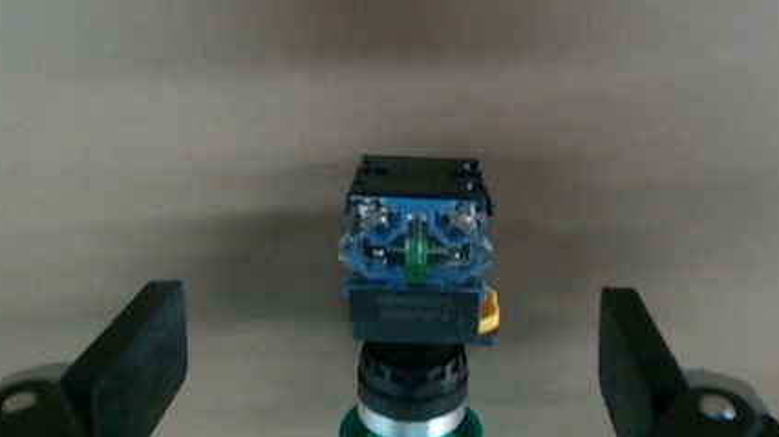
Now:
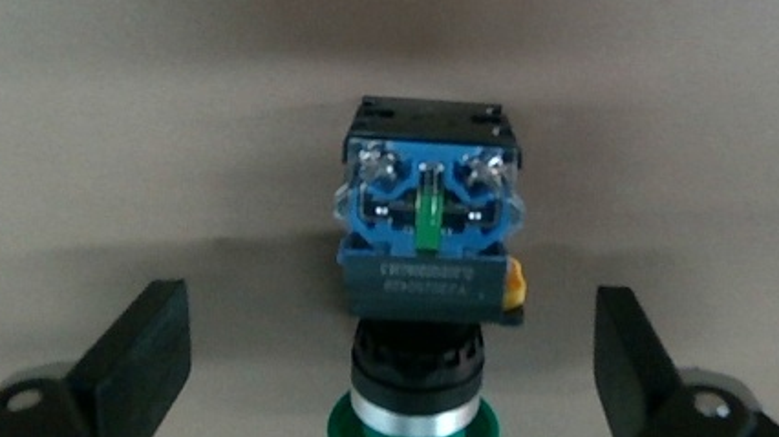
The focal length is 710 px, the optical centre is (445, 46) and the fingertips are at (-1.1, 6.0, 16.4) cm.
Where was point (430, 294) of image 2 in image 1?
[419, 321]
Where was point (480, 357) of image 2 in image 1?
[463, 371]
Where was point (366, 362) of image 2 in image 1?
[369, 378]
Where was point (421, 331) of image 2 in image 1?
[413, 351]
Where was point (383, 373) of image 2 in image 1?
[382, 387]
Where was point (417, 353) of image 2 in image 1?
[410, 370]
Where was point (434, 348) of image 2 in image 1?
[424, 365]
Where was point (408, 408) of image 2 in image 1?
[405, 415]
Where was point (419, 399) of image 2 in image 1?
[413, 407]
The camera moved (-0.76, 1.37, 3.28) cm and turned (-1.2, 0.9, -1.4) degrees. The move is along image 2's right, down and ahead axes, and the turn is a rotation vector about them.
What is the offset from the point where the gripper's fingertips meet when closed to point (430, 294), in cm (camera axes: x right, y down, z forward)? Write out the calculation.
In image 1: (419, 321)
Lens distortion: small
Corrected for the turn = (419, 321) rotated by (1.2, -0.9, 1.4) degrees = (402, 303)
Disparity in x = 402 - 430 = -28 px
Pixels from centre = 402 - 445 = -43 px
Depth = (focal length · move right - pixels from centre · move ahead) / disparity = (710 · (-0.76) - (-43) · 3.28) / (-28) = (-539.6 - (-141.04)) / (-28) = -398.56 / (-28) = 14.2 cm
Right of the camera = (x - centre x) · depth / focal length = (430 - 445) · 14.2 / 710 = -0.3 cm
Down from the camera = (y - centre y) · depth / focal length = (294 - 46) · 14.2 / 710 = 5.0 cm
From the fingertips = (right, down, depth) - fingertips = (-0.3, 5.0, 14.2) - (-1.1, 6.0, 16.4) = (0.8, -1.0, -2.2) cm
Would closing now pinch that exact spot? maybe
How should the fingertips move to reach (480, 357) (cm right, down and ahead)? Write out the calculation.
In image 1: (463, 371)
Lens distortion: small
Corrected for the turn = (463, 371) rotated by (1.2, -0.9, 1.4) degrees = (444, 353)
Disparity in x = 444 - 480 = -36 px
Pixels from centre = 444 - 445 = -1 px
Depth = (focal length · move right - pixels from centre · move ahead) / disparity = (710 · (-0.76) - (-1) · 3.28) / (-36) = (-539.6 - (-3.28)) / (-36) = -536.32 / (-36) = 14.9 cm
Right of the camera = (x - centre x) · depth / focal length = (480 - 445) · 14.9 / 710 = 0.7 cm
Down from the camera = (y - centre y) · depth / focal length = (357 - 46) · 14.9 / 710 = 6.5 cm
From the fingertips = (right, down, depth) - fingertips = (0.7, 6.5, 14.9) - (-1.1, 6.0, 16.4) = (1.8, 0.5, -1.5) cm
Would closing now pinch that exact spot? yes
